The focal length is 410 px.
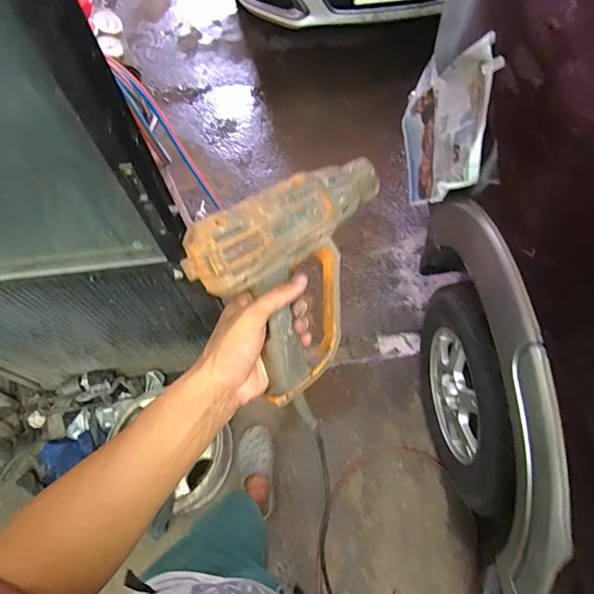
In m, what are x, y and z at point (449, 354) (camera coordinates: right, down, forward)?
(0.443, 0.168, 1.199)

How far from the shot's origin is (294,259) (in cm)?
40.1

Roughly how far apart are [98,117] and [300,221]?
382mm

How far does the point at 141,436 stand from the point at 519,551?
77.2 cm

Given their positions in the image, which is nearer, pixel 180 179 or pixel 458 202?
pixel 458 202

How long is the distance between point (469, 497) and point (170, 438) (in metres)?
1.28

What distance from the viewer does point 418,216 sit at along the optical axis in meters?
1.85

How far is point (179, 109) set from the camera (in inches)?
90.19

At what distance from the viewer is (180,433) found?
362 millimetres

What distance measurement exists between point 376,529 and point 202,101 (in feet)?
7.36

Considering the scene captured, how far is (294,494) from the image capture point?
4.425 feet

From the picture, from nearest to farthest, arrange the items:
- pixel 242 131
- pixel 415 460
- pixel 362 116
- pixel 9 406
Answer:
pixel 415 460, pixel 9 406, pixel 242 131, pixel 362 116

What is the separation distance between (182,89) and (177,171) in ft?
2.44

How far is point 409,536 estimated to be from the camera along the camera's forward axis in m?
1.31

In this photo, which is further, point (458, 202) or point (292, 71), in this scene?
point (292, 71)

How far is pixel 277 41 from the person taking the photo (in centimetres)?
249.4

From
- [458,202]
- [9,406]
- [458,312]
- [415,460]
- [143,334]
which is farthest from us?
[9,406]

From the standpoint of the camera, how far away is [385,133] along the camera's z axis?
2362 millimetres

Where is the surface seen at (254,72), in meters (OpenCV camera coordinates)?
(-0.248, -1.294, 2.381)

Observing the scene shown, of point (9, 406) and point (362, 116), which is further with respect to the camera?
point (362, 116)

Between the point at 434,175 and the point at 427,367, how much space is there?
66.1 centimetres

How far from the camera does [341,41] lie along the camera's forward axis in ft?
7.66

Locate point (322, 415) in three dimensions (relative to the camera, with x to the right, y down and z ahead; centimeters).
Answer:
(9.6, 43.9, 153.6)
